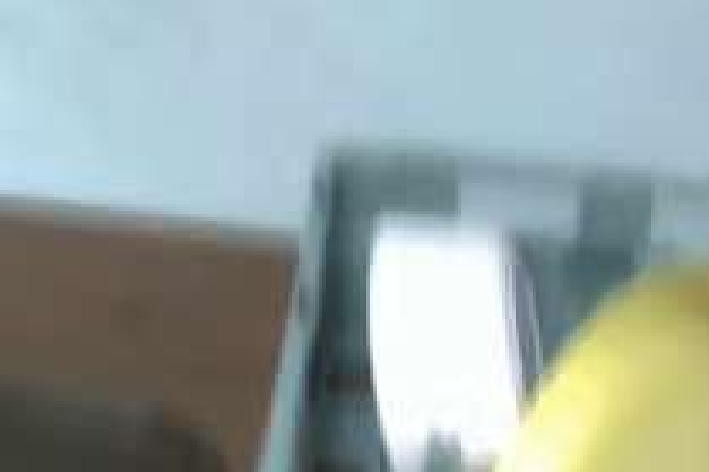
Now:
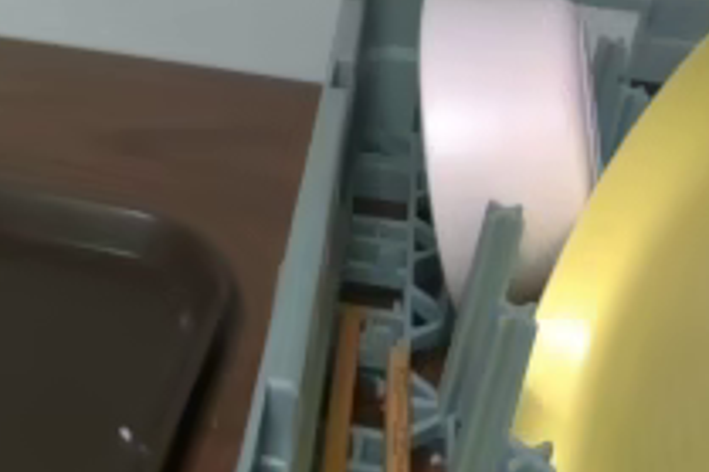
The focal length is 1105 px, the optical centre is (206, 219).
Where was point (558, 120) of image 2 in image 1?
[495, 339]
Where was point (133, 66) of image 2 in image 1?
[128, 231]
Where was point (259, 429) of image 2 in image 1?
out of view
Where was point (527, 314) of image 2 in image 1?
out of view
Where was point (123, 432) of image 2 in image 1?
out of view
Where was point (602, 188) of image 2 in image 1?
[529, 420]
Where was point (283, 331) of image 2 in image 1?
out of view
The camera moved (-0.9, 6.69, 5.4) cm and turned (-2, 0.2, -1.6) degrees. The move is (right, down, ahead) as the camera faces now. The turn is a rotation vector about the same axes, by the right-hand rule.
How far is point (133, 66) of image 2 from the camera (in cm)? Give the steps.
In image 1: (128, 231)
Lens distortion: small
With the camera's turn undone = (128, 231) rotated by (2, -0.2, 1.6) degrees = (124, 190)
Disparity in y = 190 − 66 = 124 px
Pixels from centre = 190 − 219 = -29 px
Depth = (focal length × move down − pixels from centre × move ahead) / disparity = (1105 × 6.69 − (-29) × 5.4) / 124 = (7392.45 − (-156.6)) / 124 = 7549.05 / 124 = 60.9 cm
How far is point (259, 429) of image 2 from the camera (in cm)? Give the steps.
In image 1: out of view, so can't triangulate
Estimated depth ≈ 22.5 cm
